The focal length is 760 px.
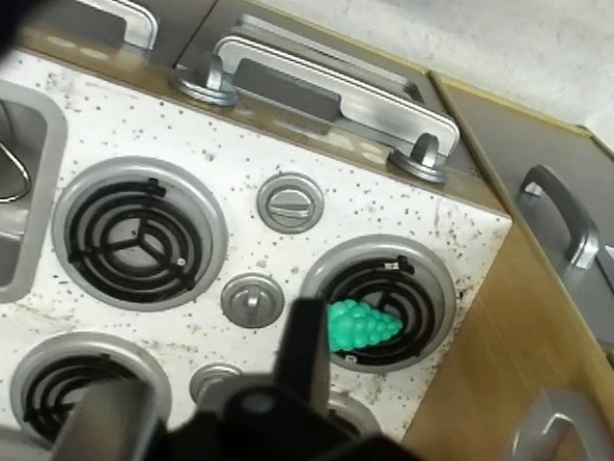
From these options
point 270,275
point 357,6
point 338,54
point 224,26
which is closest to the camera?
point 270,275

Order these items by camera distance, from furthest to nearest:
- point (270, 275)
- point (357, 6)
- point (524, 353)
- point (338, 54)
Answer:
point (357, 6), point (338, 54), point (270, 275), point (524, 353)

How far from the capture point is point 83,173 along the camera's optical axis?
0.604 meters

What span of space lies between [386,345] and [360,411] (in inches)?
3.21

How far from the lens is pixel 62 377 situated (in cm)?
68.2

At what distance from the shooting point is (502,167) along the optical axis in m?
0.778

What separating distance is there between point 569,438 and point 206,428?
1.143 ft

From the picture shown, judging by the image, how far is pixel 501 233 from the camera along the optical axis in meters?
0.616

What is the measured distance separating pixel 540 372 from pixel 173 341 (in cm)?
31.9

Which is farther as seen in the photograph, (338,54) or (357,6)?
(357,6)

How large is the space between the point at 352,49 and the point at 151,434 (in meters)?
1.002

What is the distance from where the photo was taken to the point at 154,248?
0.626m

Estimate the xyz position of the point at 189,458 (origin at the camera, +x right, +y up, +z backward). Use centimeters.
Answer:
(-1.7, -3.3, -11.3)

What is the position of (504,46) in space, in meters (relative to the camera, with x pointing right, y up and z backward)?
(0.295, 0.276, -1.112)

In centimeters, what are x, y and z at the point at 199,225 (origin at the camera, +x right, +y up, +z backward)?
(-8.3, 0.4, -61.6)

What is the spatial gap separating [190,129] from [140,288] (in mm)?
142

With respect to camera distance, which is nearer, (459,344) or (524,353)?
(524,353)

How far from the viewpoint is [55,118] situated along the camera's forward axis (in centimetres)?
58.4

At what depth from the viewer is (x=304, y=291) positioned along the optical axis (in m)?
0.645

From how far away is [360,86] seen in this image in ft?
2.328

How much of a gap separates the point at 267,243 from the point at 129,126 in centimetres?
13.9

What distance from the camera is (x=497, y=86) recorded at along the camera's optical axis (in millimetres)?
1138

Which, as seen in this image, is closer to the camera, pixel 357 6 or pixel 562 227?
pixel 562 227
